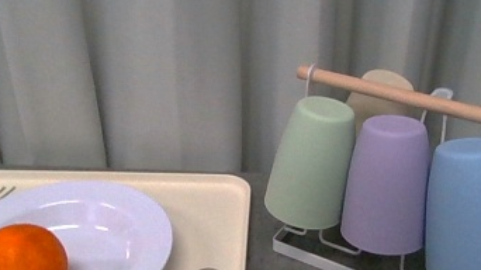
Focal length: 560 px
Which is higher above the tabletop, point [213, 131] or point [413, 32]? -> point [413, 32]
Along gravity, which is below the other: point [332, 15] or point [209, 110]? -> point [209, 110]
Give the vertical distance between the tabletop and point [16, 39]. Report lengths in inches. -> 7
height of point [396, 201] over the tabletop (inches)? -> 4
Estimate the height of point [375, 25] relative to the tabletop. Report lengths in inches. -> 7
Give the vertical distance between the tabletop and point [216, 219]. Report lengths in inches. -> 0
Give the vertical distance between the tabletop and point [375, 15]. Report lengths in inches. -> 8
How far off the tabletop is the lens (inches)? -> 15
